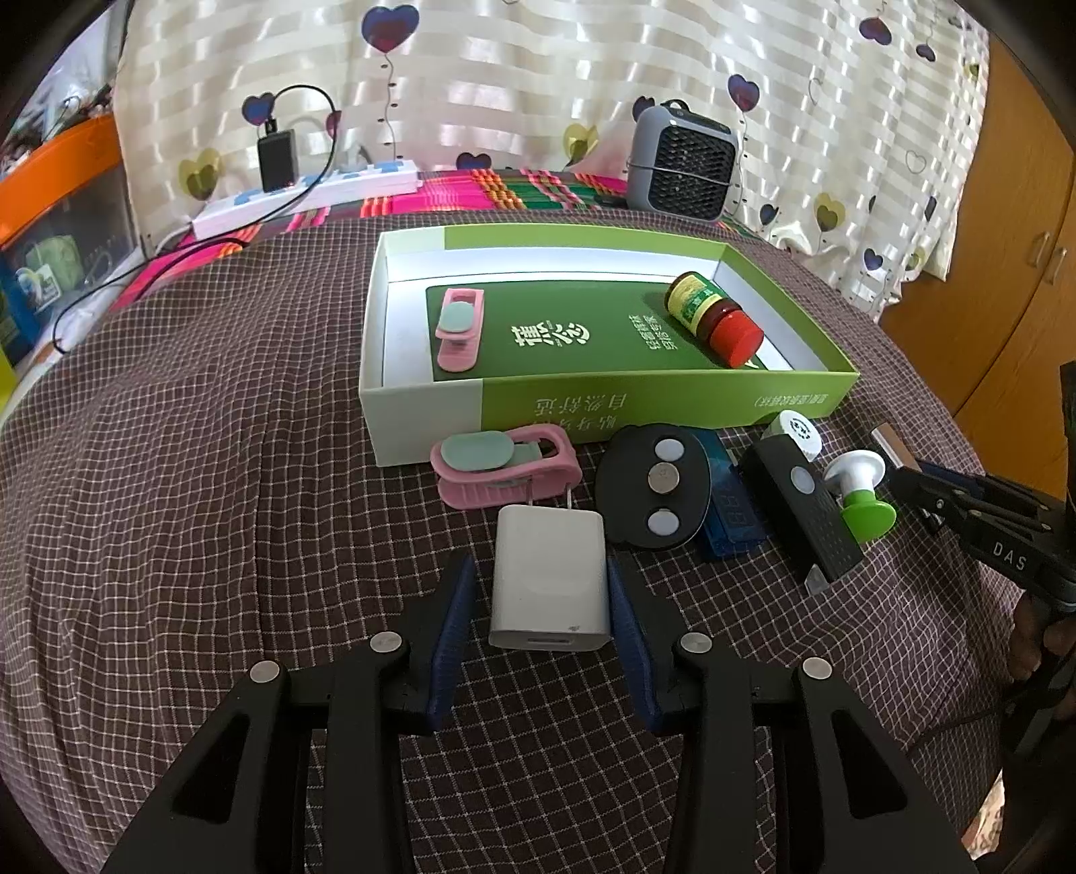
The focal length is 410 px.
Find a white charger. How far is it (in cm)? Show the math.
Location: (549, 579)
Endpoints: (548, 650), (558, 507)
Span in the image = sqrt((558 - 548)^2 + (650 - 507)^2) = 143 px
True span: about 4.1 cm
Depth = focal length * true span / span in the image = 410 * 4.1 / 143 = 11.8 cm
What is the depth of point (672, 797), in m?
0.083
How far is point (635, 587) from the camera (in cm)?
9.6
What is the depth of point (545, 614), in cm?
10.1
